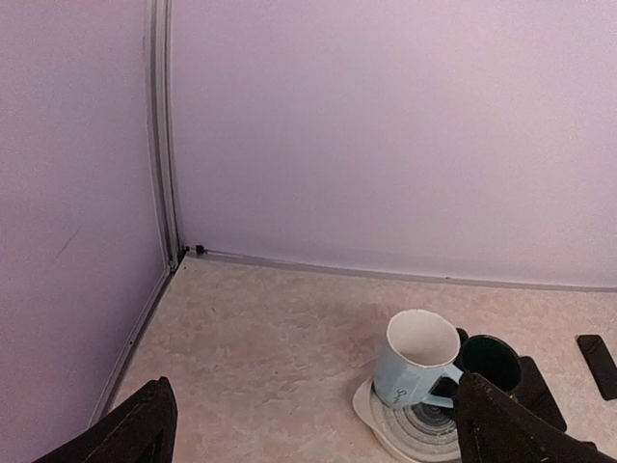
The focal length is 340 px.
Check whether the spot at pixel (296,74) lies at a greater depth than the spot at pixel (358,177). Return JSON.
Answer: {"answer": false}
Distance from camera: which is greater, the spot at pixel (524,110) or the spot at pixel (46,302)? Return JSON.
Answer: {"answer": "spot at pixel (524,110)"}
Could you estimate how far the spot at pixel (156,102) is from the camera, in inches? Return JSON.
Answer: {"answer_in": 18.2}
